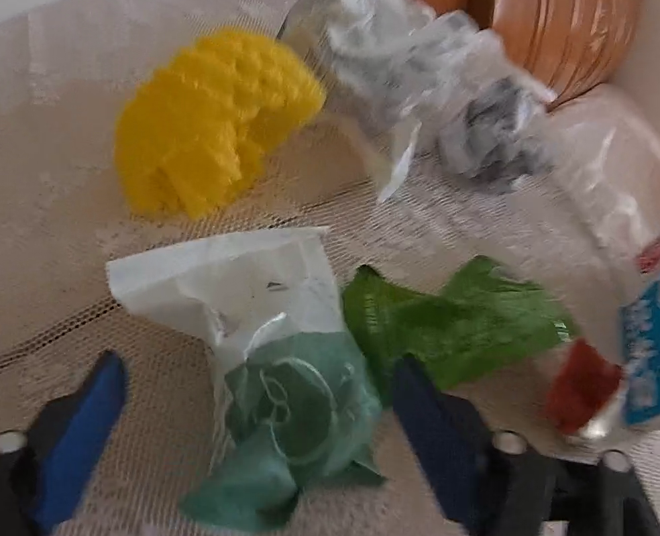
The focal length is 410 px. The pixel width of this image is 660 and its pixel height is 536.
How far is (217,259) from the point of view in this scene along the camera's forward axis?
0.125 m

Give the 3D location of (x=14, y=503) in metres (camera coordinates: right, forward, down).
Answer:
(-0.051, 0.046, 0.041)

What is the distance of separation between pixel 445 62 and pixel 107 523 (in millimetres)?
234

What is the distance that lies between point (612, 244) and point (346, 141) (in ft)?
0.647

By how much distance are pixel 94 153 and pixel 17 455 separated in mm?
160

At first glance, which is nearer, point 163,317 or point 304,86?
point 163,317

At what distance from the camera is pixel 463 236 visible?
8.05 inches

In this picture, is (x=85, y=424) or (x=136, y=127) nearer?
(x=85, y=424)

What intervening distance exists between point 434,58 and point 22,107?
0.737 ft

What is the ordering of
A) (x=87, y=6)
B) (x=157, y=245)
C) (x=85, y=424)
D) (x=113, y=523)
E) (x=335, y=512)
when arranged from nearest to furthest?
(x=85, y=424), (x=113, y=523), (x=335, y=512), (x=157, y=245), (x=87, y=6)

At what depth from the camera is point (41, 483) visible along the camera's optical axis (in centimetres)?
5.5

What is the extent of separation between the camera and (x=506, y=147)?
0.197 metres

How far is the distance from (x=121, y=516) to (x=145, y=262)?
0.090 m

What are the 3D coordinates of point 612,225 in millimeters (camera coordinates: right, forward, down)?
(204, 244, -28)

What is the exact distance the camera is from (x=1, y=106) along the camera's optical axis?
173 millimetres

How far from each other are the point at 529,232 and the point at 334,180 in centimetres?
11.9

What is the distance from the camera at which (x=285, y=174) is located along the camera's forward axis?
0.193 metres

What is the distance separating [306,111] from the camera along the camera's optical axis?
0.492 ft

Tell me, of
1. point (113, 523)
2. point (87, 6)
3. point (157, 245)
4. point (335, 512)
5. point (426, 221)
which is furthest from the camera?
point (87, 6)

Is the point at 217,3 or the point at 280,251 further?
the point at 217,3

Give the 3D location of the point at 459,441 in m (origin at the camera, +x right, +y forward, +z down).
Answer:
(0.029, 0.081, 0.037)

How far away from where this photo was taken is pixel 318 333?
0.392 feet

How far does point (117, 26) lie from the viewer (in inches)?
8.99
